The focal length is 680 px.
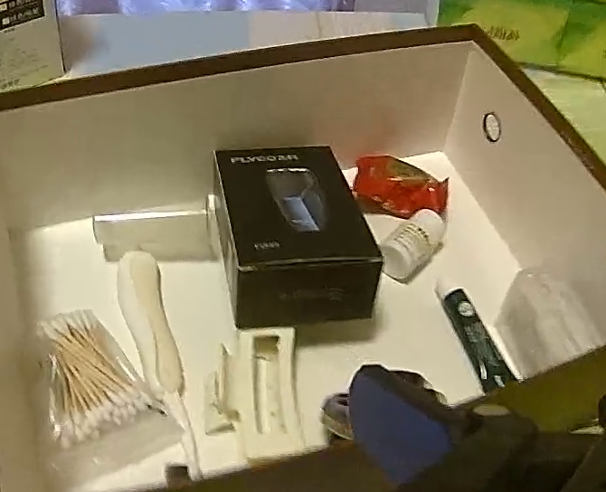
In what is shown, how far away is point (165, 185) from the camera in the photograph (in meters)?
0.445

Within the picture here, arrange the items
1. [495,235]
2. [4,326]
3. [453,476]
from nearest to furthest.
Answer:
[453,476] → [4,326] → [495,235]

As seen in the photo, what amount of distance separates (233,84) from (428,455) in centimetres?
32.8

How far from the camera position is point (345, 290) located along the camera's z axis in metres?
0.368

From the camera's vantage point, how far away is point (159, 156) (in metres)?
0.425

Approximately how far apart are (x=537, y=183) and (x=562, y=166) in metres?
0.029

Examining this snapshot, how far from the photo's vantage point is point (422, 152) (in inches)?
20.53

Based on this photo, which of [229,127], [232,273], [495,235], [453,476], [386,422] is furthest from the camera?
[495,235]

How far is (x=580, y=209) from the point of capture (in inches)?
15.40

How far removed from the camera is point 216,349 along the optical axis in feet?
1.289

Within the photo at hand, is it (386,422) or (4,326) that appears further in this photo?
(4,326)

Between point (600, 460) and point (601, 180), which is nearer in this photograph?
point (600, 460)

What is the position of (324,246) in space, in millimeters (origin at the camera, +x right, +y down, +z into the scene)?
(12, 0, 363)

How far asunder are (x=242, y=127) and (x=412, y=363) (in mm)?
184

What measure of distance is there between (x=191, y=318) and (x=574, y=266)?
9.58 inches

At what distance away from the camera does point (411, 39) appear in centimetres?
43.4

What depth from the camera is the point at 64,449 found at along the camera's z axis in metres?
0.335

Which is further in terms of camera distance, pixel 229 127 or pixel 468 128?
pixel 468 128

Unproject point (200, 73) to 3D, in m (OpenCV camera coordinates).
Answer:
(-0.059, -0.103, 0.391)

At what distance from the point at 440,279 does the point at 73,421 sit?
0.803 ft

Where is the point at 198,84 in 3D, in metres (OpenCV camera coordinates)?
(-0.061, -0.097, 0.396)

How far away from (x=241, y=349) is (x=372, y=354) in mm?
84

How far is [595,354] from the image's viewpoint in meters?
0.282
